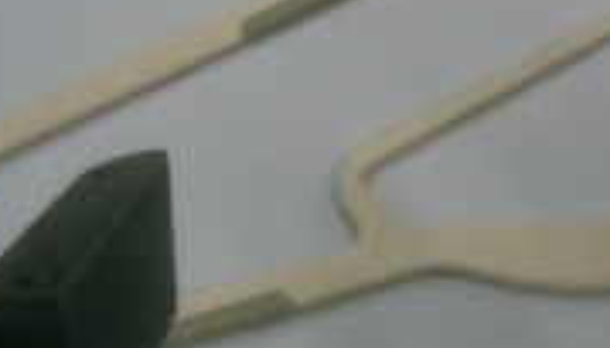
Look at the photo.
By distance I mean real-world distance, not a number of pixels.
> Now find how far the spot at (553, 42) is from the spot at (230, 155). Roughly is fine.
0.09 metres
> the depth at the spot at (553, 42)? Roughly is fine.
0.20 metres
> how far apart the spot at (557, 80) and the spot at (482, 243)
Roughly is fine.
0.05 metres
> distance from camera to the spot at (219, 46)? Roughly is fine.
0.21 metres
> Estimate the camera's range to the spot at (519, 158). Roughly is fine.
0.19 metres
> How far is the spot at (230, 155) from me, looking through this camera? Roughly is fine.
0.20 metres
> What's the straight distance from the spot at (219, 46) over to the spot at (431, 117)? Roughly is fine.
0.06 metres
